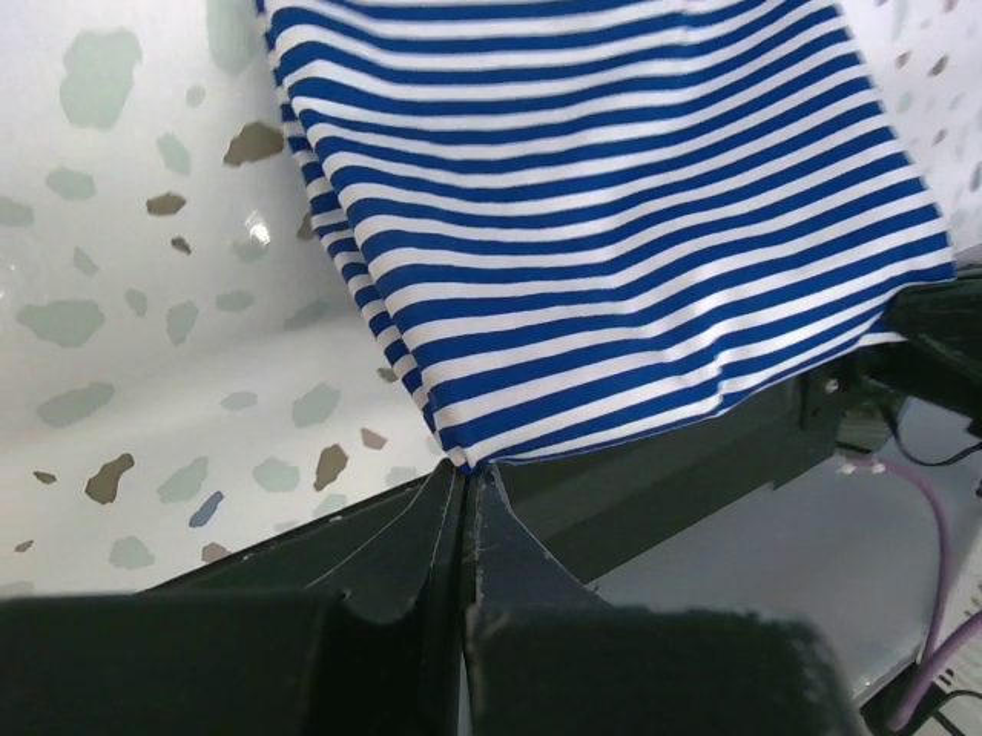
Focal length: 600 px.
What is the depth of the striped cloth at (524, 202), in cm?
19.3
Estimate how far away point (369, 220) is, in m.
0.150
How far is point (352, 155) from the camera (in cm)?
15.8
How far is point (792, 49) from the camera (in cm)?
20.5
